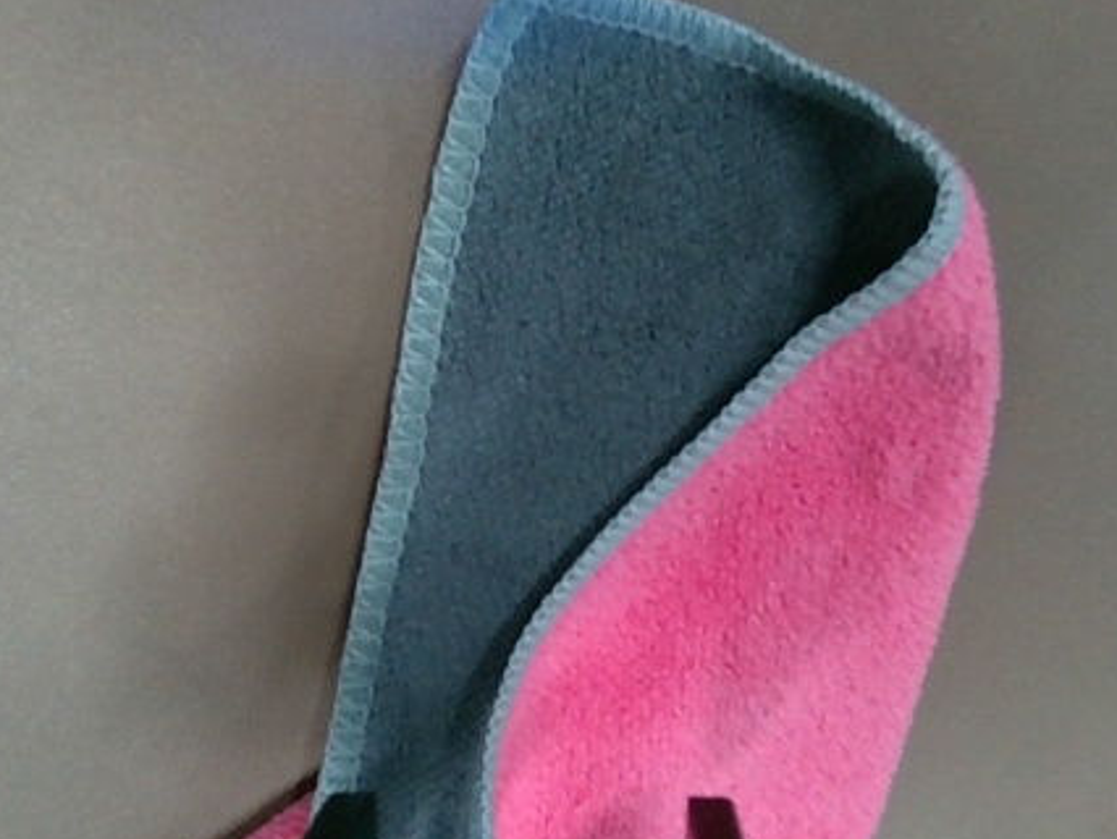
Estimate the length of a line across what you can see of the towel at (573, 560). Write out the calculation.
Physical size: about 10.7 cm
Endpoints: (370, 522), (937, 628)
Size in pixels = sqrt((937 - 370)^2 + (628 - 522)^2) = 577 px
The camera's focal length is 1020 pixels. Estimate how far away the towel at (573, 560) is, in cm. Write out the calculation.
Distance from the camera = focal length * physical size / size in pixels = 1020 * 10.7 / 577 = 18.9 cm
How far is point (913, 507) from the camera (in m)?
0.179
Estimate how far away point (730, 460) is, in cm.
16.9
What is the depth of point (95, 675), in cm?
16.2
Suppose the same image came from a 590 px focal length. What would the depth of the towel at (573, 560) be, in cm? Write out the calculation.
Distance from the camera = focal length * physical size / size in pixels = 590 * 10.7 / 577 = 10.9 cm
